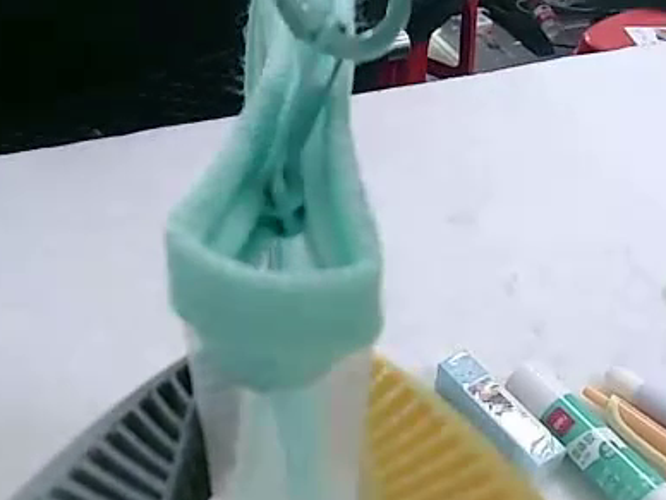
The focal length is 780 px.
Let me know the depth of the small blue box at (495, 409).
29.7 centimeters
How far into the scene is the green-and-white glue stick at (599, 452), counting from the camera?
28.8 centimeters
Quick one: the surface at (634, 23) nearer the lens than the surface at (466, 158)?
Nope
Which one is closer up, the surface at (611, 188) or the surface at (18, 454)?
The surface at (18, 454)
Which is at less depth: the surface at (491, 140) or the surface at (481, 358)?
The surface at (481, 358)
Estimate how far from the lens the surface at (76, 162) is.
41.2 centimeters
